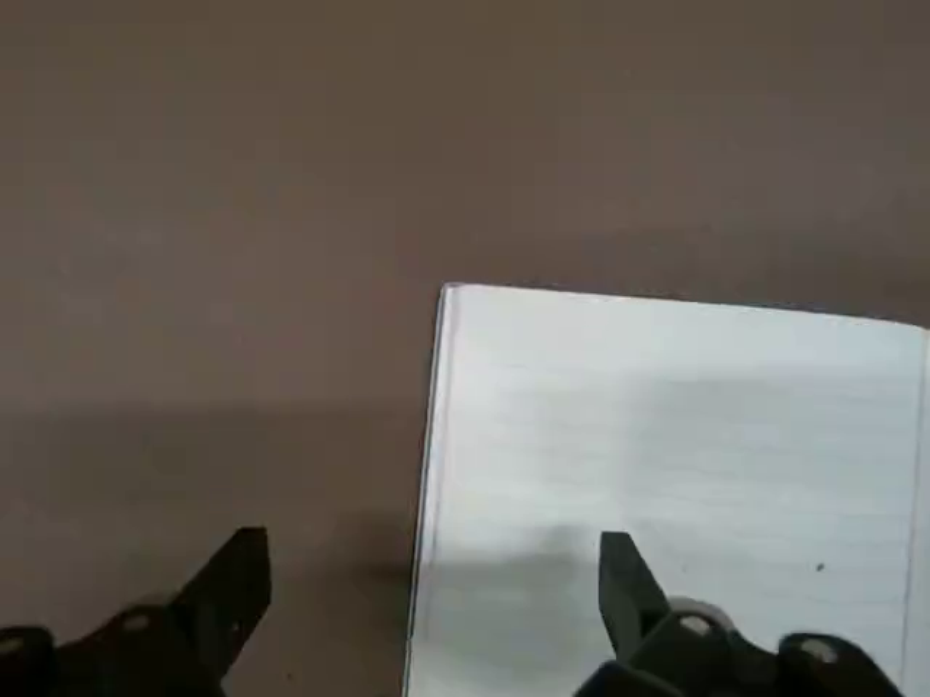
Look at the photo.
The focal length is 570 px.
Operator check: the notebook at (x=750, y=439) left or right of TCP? right
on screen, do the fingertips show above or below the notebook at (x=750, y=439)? below
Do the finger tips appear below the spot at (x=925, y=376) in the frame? yes
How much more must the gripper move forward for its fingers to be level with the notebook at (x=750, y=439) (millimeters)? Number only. 12
